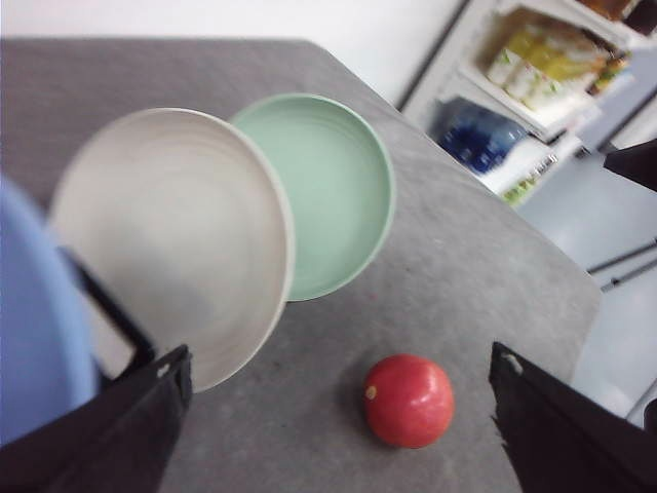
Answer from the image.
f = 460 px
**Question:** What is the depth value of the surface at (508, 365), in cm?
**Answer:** The depth is 11.4cm.

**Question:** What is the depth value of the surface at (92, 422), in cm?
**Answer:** The depth is 8.6cm.

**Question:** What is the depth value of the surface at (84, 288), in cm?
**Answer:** The depth is 33.1cm.

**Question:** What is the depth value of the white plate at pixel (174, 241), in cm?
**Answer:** The depth is 36.7cm.

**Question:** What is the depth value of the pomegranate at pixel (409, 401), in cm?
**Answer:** The depth is 39.6cm.

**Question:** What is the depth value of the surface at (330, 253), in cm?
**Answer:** The depth is 46.0cm.

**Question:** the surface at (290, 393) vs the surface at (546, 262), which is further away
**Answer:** I'd go with the surface at (546, 262).

